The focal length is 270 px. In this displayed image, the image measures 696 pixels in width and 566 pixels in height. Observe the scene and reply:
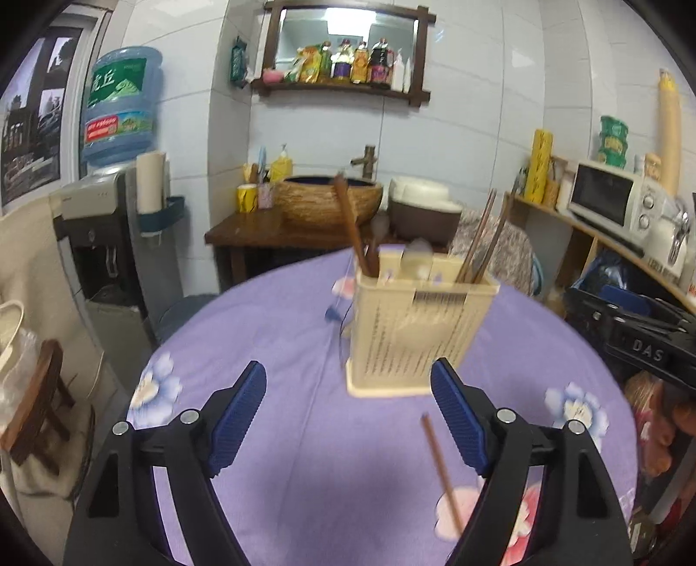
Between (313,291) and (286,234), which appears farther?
(286,234)

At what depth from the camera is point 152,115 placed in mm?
542

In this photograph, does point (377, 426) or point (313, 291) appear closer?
point (377, 426)

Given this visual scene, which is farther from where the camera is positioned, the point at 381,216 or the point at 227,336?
the point at 381,216

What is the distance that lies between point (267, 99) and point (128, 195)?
756mm

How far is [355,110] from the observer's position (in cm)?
97.1

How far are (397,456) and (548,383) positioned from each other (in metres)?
0.278

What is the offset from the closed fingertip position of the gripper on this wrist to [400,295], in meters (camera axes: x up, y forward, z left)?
(0.032, 0.098, -0.045)

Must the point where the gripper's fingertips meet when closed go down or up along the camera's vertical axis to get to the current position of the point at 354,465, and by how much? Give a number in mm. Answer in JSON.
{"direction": "down", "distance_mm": 134}

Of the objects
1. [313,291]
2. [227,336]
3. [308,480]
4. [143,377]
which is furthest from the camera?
[313,291]

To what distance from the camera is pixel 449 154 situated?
1.071 m

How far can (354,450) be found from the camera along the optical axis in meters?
0.236

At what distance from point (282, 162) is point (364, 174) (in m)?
0.354

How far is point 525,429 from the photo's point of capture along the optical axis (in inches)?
2.32

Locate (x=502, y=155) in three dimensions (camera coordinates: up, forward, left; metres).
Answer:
(0.688, 1.055, -0.778)

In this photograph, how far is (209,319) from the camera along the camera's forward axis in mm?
382

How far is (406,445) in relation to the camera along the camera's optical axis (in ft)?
0.800

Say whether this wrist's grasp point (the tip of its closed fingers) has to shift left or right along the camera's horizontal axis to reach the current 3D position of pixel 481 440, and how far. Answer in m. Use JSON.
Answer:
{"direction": "right", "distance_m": 0.039}

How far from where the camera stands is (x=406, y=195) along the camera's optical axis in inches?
28.64

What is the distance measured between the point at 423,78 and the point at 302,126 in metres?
0.587

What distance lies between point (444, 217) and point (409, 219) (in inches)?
4.15

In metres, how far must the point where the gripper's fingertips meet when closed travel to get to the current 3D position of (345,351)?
0.236

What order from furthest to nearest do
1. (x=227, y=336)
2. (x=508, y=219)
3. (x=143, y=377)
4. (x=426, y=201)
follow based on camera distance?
(x=508, y=219) > (x=426, y=201) > (x=227, y=336) > (x=143, y=377)

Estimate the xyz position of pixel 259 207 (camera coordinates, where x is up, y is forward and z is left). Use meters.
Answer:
(0.352, 1.036, 0.372)

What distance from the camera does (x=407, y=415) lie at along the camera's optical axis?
0.916 feet

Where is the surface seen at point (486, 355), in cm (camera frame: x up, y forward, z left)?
(-10.0, 37.1, -21.7)

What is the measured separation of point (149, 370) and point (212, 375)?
0.094 meters
